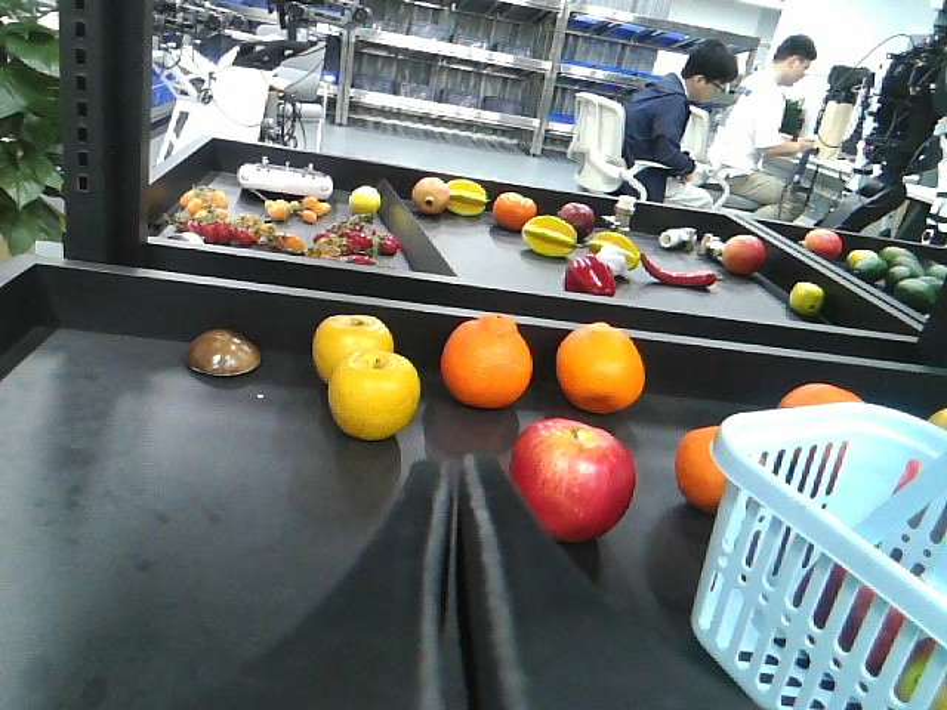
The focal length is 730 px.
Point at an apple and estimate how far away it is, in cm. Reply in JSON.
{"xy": [573, 477], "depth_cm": 54.1}
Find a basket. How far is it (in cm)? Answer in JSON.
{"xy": [810, 635], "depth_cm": 41.9}
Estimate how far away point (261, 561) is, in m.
0.49
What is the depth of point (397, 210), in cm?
136.2
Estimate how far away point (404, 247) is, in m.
1.23
